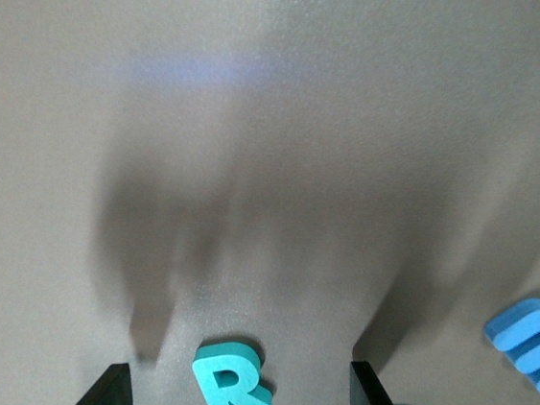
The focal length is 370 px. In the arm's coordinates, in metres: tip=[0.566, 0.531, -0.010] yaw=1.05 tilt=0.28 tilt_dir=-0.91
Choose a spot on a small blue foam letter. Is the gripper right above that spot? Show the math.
Small blue foam letter: at (226, 369)
Where the gripper would land: (241, 367)
Error right in the picture ~ -0.002 m
Error up in the picture ~ 0.016 m
Picture right, in the arm's axes = (cos(yaw), sin(yaw)) = (cos(1.05), sin(1.05)) = (0.498, 0.867)
Picture up, in the arm's axes = (-sin(yaw), cos(yaw)) = (-0.867, 0.498)
Move = error right * picture right + error up * picture up = -0.002 * (0.498, 0.867) + 0.016 * (-0.867, 0.498) = (-0.015, 0.006) m
New position = tip + move = (0.566, 0.531) + (-0.015, 0.006) = (0.551, 0.537) m
Distance to move = sqrt((-0.015)**2 + 0.006**2) = 0.016 m
Lined up (within 0.02 m)? 0.016 < 0.02, so yes
